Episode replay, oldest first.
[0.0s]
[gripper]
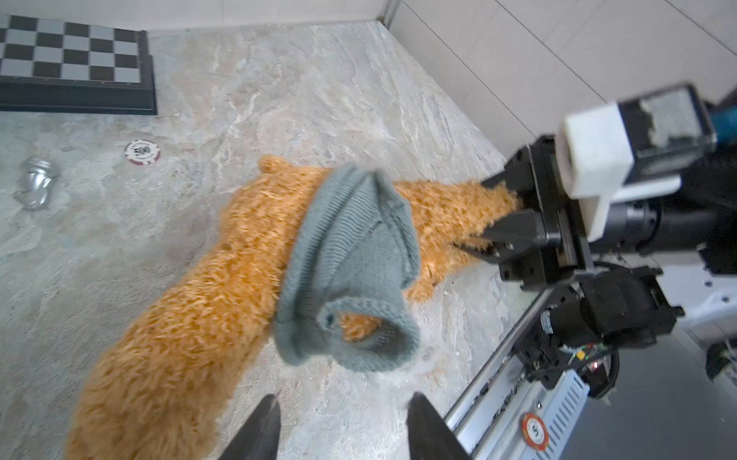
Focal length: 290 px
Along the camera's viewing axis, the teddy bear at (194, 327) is thirteen centimetres out.
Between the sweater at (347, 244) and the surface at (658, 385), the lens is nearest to the sweater at (347, 244).
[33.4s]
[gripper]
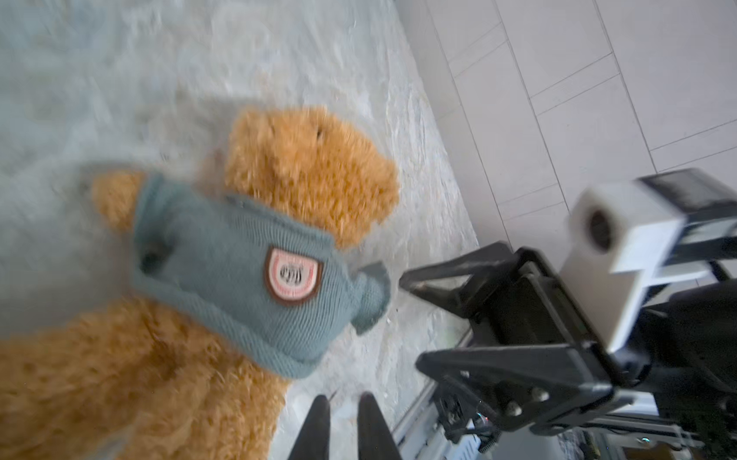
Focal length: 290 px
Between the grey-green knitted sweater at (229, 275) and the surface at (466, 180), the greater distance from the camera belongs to the surface at (466, 180).
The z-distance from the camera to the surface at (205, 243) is fifteen centimetres.
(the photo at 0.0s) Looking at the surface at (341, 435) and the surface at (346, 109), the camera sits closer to the surface at (341, 435).
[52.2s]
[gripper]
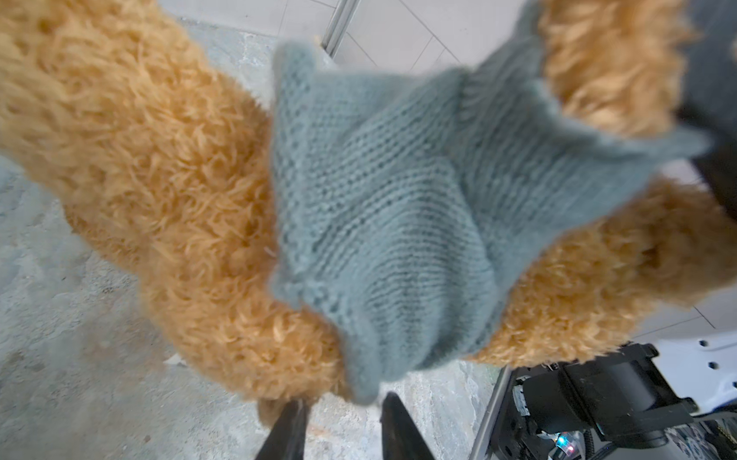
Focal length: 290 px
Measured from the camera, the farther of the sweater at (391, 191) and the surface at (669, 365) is the surface at (669, 365).
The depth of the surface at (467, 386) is thirty-seven centimetres.
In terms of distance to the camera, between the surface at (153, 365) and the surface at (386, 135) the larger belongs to the surface at (153, 365).
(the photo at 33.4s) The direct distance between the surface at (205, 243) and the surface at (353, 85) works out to thirty-nine centimetres.
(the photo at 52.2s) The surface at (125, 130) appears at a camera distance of six centimetres.
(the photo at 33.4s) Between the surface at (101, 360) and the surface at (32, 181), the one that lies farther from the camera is the surface at (32, 181).
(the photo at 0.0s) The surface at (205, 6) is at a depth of fifty-three centimetres.
